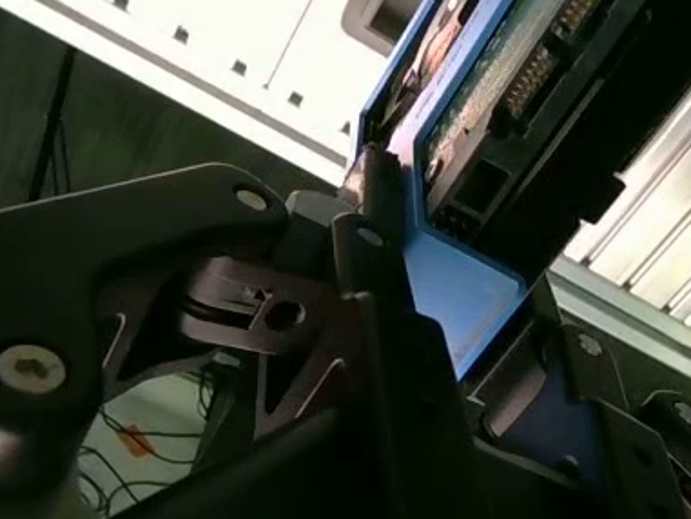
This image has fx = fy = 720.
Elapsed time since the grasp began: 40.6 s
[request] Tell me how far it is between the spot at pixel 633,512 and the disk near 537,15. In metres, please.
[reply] About 0.084 metres
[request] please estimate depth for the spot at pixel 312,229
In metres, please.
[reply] About 0.117 metres
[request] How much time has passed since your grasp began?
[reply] 40.6 seconds have passed since the grasp began.
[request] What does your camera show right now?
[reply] A black gripper is up against a blue-framed object with electronic parts inside it.
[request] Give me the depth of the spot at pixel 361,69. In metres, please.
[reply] About 0.459 metres
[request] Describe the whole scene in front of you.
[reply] Dark mechanical gripper parts with round fasteners fill much of the lower view, and their tip meets a blue-edged object holding circuitry and connectors. Behind them are a bright white panel with a row of small dark square holes, a dark area, and a pale ridged surface at the right. Thin dark cables and a small orange patch show through a gap at the lower left.
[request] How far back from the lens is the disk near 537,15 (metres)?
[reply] About 0.124 metres
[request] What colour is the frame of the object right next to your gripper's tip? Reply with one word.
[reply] Blue
